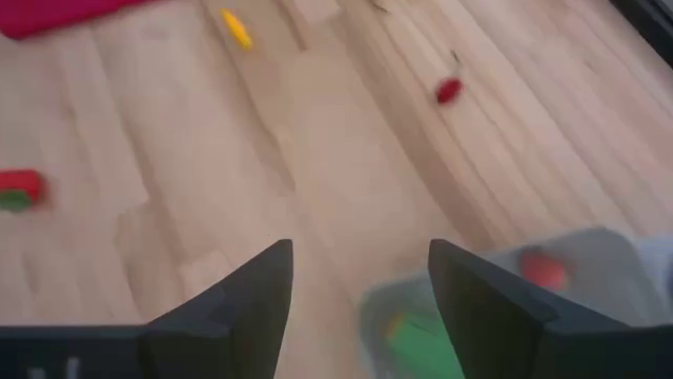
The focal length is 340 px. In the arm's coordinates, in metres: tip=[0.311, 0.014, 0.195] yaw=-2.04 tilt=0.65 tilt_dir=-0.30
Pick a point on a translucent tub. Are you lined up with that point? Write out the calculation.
Translucent tub: at (605, 276)
Where the gripper would land if it went straight down: (374, 274)
Gap right in the picture ≈ 0.177 m
Gap up in the picture ≈ -0.002 m
Picture right, in the arm's axes = (cos(yaw), sin(yaw)) = (cos(-2.04), sin(-2.04)) = (-0.452, -0.892)
Picture up, in the arm's axes = (-sin(yaw), cos(yaw)) = (0.892, -0.452)
Move = gap right × picture right + gap up × picture up = 0.177 × (-0.452, -0.892) + (-0.002) × (0.892, -0.452) = (-0.082, -0.157) m
Goal = tip + move = (0.311, 0.014) + (-0.082, -0.157) = (0.229, -0.143) m
Distance to move = √((-0.082)² + (-0.157)²) = 0.177 m
Lined up (within 0.02 m)? 0.177 ≥ 0.02, so no
